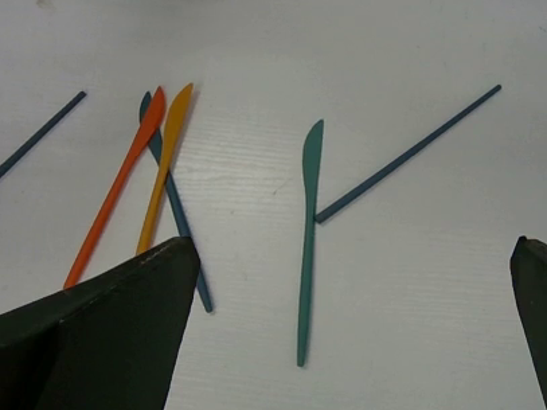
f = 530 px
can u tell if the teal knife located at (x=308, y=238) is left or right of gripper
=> Easy: left.
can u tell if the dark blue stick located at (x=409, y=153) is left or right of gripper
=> Easy: right.
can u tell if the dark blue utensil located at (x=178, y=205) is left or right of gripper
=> Easy: left.
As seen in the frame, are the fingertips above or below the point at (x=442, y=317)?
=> In the frame, the fingertips are above the point at (x=442, y=317).
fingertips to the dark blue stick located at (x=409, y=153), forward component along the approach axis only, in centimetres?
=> About 20.6cm, forward only.
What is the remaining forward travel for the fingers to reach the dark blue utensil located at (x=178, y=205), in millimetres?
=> 169mm or so.
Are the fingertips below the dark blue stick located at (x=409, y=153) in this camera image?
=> Yes.
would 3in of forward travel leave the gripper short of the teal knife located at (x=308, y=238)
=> Yes
